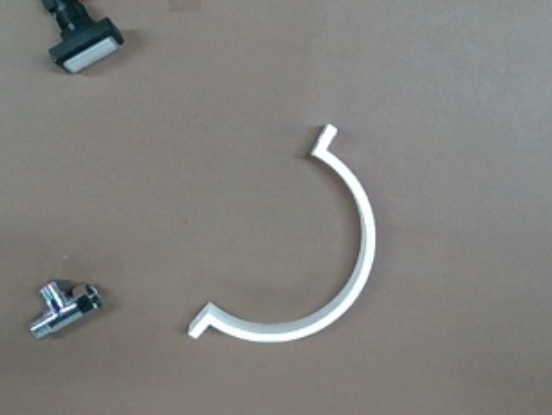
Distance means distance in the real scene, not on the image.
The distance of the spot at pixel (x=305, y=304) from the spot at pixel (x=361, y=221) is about 0.08 meters.
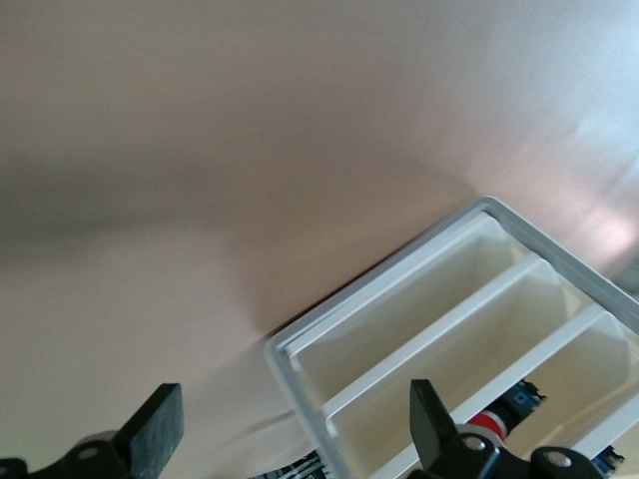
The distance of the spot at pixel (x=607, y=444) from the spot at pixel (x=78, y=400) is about 0.41 meters.
